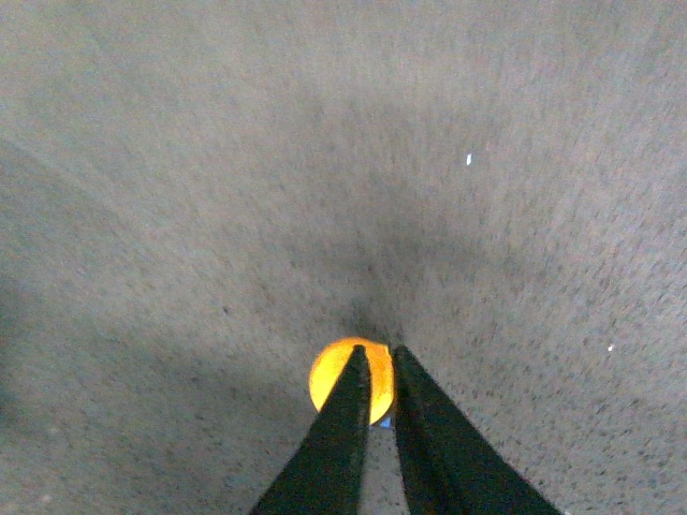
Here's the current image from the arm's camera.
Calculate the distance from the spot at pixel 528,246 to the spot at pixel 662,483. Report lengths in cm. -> 13.2
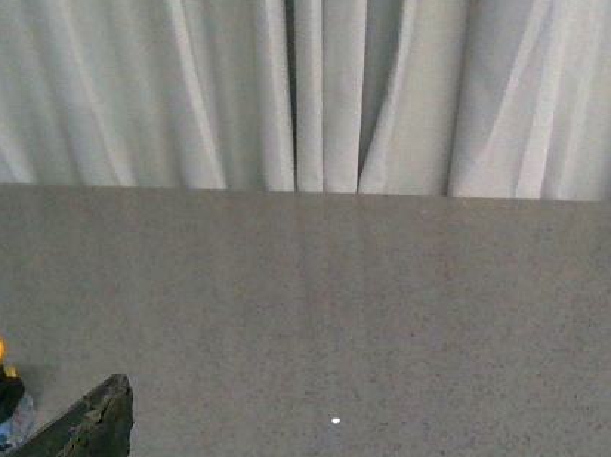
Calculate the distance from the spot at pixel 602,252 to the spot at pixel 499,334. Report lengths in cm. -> 17.7
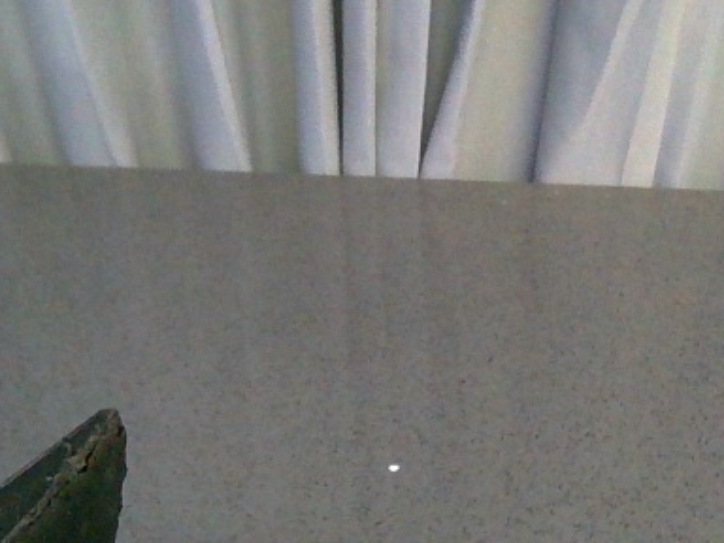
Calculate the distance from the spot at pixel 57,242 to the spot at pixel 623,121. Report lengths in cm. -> 47.0
